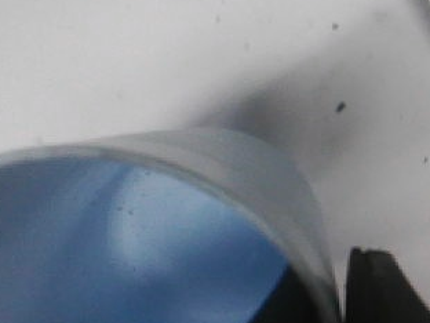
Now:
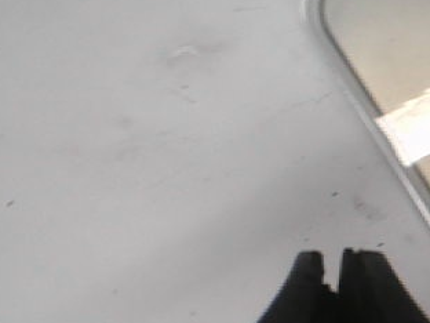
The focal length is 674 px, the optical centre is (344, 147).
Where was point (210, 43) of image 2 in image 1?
out of view
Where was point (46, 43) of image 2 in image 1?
out of view
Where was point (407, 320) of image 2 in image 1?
on the gripper
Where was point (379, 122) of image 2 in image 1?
out of view
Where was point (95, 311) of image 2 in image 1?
out of view
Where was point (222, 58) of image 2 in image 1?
out of view
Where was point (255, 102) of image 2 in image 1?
out of view
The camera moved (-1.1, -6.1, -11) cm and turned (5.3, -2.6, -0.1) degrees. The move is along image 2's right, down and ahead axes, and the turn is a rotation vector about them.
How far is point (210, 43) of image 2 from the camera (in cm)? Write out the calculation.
Match in image 1: out of view, so can't triangulate
Depth by eye ≈ 30.6 cm
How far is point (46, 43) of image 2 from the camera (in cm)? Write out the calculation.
Match in image 1: out of view, so can't triangulate
Depth by eye ≈ 30.7 cm
